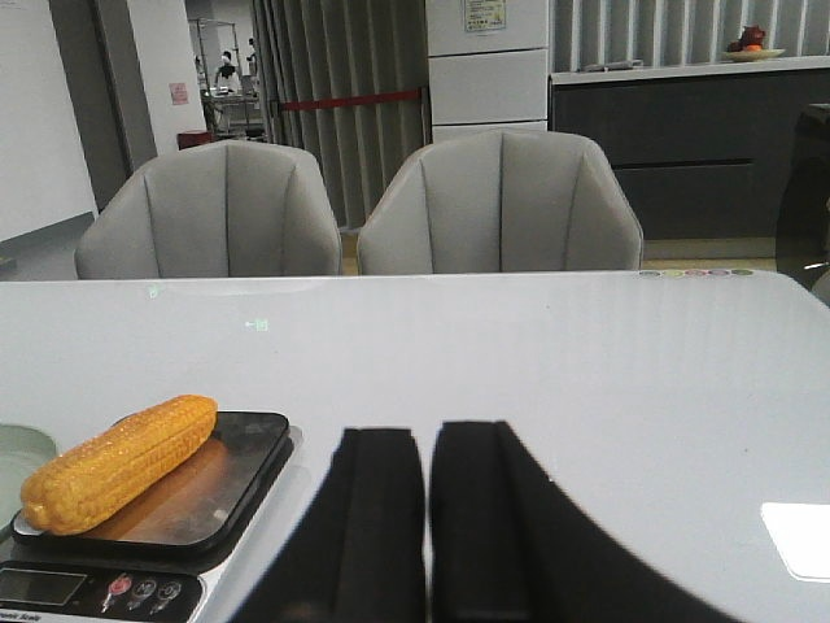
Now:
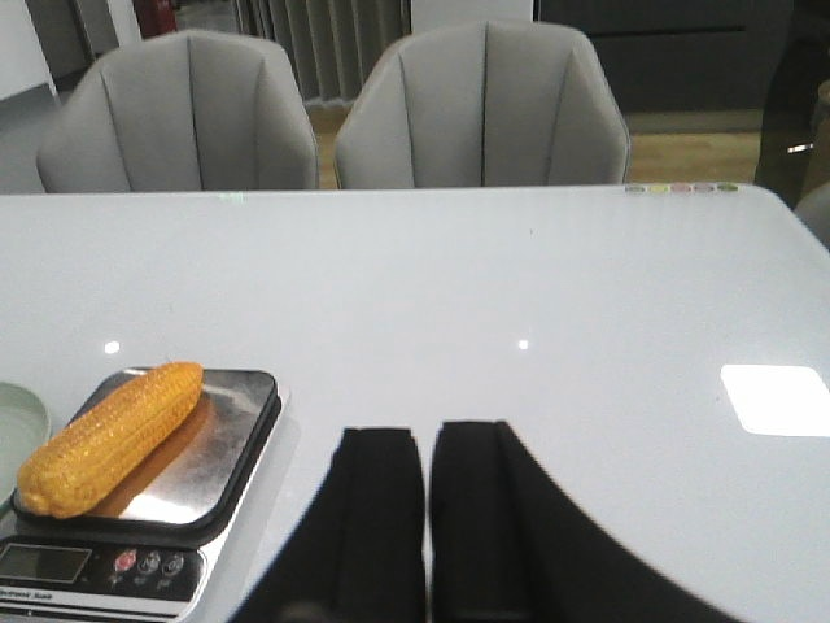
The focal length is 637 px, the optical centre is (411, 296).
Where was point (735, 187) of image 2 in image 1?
[750, 271]
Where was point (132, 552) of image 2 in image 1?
[128, 577]
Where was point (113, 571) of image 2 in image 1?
[106, 595]
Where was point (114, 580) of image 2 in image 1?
[106, 604]
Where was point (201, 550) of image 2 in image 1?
[201, 577]
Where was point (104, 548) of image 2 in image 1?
[99, 573]
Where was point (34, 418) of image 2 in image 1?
[43, 460]
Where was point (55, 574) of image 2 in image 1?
[45, 597]
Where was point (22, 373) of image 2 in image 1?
[37, 424]
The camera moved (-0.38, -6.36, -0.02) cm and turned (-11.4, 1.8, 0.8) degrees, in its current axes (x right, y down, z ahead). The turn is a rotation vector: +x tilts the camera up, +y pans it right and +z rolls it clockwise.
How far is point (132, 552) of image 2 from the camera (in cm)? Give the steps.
In image 1: (128, 577)
Lens distortion: small
Without the rotation = (128, 577) rotated by (11.4, -1.8, -0.8) degrees = (126, 443)
Shift in y = 443 − 552 = -109 px
Pixels from centre = 443 − 296 = 147 px
Depth = (focal length × move down − pixels from centre × move ahead) / shift = (637 × (-6.36) − 147 × (-0.02)) / (-109) = (-4051.32 − (-2.94)) / (-109) = -4048.38 / (-109) = 37.1 cm
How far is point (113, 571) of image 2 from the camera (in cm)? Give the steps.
In image 1: (106, 595)
Lens distortion: small
Without the rotation = (106, 595) rotated by (11.4, -1.8, -0.8) degrees = (106, 459)
Shift in y = 459 − 571 = -112 px
Pixels from centre = 459 − 296 = 163 px
Depth = (focal length × move down − pixels from centre × move ahead) / shift = (637 × (-6.36) − 163 × (-0.02)) / (-112) = (-4051.32 − (-3.26)) / (-112) = -4048.06 / (-112) = 36.1 cm
